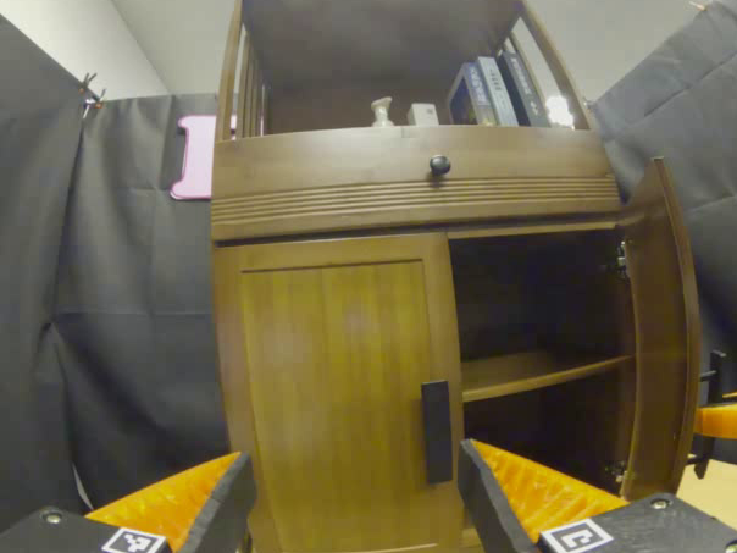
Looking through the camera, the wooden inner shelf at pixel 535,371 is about 54.3cm away.
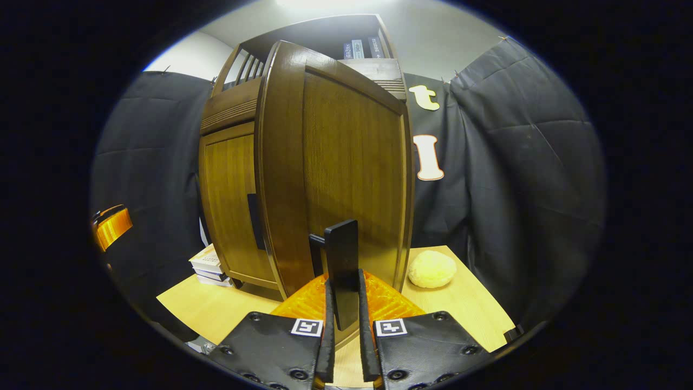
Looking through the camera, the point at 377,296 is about 9.8cm away.
